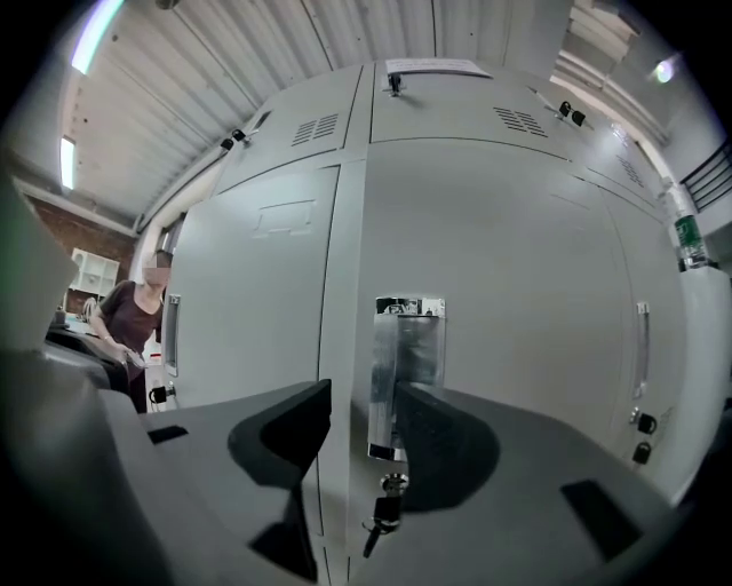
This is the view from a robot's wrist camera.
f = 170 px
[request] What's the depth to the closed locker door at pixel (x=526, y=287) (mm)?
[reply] 96 mm
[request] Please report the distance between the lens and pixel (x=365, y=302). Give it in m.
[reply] 0.121 m
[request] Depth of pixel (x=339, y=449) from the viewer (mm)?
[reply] 106 mm
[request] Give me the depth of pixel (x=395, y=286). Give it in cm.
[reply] 11.8 cm
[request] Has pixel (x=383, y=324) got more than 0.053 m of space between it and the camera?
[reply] Yes
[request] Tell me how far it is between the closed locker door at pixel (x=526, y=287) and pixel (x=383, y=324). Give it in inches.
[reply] 4.2 in
